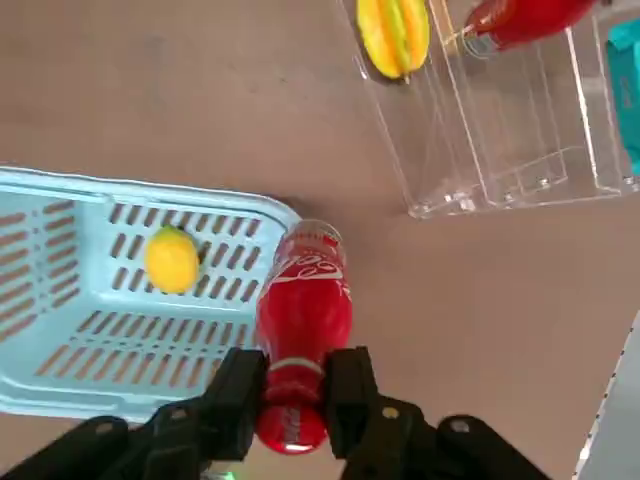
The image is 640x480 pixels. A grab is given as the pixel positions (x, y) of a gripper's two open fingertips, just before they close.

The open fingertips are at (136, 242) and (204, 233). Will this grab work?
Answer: Yes

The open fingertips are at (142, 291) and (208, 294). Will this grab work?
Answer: No

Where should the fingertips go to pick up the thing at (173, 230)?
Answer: [[143, 257], [207, 257]]

